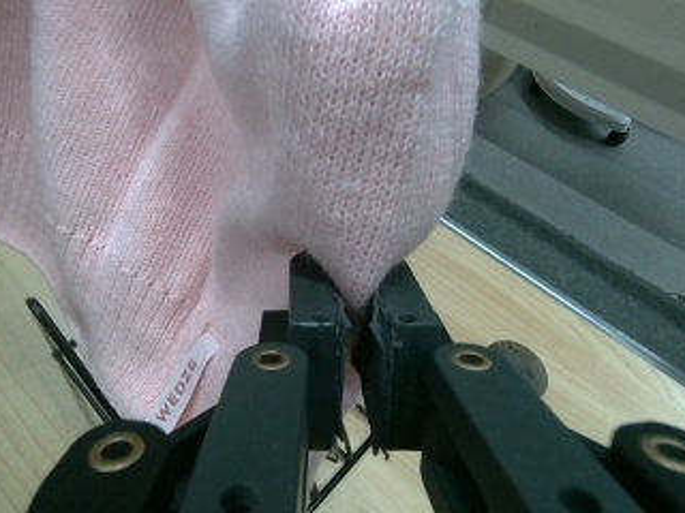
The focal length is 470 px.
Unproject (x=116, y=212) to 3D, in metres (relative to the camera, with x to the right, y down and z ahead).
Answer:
(-0.076, -0.015, 0.150)

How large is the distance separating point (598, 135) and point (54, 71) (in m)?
1.83

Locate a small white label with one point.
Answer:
(183, 390)

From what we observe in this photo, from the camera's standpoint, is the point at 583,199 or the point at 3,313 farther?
the point at 583,199

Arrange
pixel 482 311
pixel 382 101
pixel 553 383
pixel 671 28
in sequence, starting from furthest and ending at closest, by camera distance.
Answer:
pixel 671 28 > pixel 482 311 > pixel 553 383 > pixel 382 101

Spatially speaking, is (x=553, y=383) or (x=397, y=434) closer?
(x=397, y=434)

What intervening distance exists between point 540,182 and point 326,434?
151.6 centimetres

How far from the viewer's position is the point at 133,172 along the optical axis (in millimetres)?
147

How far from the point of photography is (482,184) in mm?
1400

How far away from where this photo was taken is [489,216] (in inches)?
52.16

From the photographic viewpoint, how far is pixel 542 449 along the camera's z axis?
0.175 feet

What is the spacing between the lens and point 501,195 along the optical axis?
138.6 cm

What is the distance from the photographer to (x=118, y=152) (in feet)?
0.47

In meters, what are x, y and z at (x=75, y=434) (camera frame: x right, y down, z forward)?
(-0.165, 0.111, 0.274)

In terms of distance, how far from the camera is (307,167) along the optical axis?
0.260 feet

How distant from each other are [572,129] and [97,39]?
1.79 metres

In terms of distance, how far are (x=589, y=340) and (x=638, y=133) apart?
1.63 metres

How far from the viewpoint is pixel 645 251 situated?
1.34 meters
